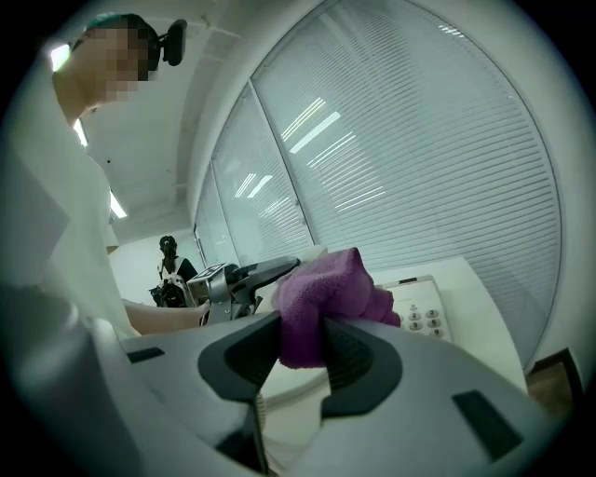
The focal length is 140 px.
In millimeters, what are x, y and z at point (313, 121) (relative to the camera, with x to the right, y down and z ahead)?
(65, -571, 568)

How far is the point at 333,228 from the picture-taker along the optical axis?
0.662m

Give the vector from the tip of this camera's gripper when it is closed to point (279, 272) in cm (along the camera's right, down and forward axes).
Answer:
(-2.1, -0.5, 8.7)

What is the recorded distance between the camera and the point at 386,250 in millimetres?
518

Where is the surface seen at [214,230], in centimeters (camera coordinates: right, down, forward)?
(-130.3, -12.0, 195.1)

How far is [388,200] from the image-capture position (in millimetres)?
467

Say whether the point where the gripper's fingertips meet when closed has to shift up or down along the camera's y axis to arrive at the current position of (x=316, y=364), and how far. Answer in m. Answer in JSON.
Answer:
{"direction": "down", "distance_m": 0.041}

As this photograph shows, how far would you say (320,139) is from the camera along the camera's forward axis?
575 millimetres

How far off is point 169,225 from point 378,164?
496.9cm

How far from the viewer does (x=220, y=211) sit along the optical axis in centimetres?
160.4

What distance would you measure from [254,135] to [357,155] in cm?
79.6

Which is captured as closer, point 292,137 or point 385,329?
point 385,329

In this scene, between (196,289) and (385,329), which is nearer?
(385,329)

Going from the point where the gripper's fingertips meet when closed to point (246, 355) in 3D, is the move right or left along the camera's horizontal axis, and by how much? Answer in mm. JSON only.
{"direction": "left", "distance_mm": 21}

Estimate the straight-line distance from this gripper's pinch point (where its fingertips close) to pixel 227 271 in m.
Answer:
0.138

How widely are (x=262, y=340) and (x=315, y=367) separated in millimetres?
51

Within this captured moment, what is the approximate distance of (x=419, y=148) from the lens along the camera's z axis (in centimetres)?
34.2

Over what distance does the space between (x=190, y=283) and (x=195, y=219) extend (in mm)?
3808

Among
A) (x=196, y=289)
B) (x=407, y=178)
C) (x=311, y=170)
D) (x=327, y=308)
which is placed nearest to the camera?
(x=327, y=308)

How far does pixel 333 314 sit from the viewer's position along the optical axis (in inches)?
3.51

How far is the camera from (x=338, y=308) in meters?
0.092

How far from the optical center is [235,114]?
0.992 metres

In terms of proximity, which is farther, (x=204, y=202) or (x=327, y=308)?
(x=204, y=202)

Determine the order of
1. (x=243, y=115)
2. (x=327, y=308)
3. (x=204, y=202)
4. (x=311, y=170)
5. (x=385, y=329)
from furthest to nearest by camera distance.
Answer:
(x=204, y=202) → (x=243, y=115) → (x=311, y=170) → (x=327, y=308) → (x=385, y=329)

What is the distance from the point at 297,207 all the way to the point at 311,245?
22.0cm

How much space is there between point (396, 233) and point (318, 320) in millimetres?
532

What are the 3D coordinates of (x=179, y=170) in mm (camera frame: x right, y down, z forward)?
(-2738, -1553, 2413)
